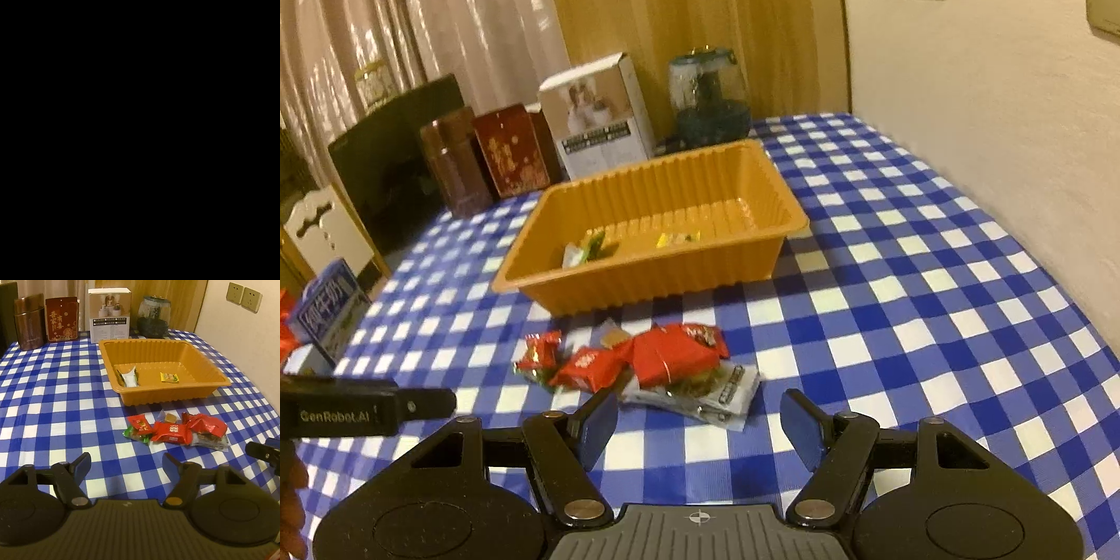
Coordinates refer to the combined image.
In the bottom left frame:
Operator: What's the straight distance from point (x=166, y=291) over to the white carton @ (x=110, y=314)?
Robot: About 310 mm.
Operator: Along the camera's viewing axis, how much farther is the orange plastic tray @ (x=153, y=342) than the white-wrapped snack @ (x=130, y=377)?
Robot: About 65 mm.
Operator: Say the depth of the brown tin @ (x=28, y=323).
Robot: About 343 mm.
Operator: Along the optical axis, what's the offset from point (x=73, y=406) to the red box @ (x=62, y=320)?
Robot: About 110 mm.
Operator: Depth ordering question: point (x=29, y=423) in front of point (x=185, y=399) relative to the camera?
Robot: Yes.
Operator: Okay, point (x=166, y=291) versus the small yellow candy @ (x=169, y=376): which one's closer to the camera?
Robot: The small yellow candy @ (x=169, y=376).
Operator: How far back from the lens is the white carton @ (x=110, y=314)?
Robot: About 422 mm.
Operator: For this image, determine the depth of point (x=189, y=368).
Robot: About 436 mm.
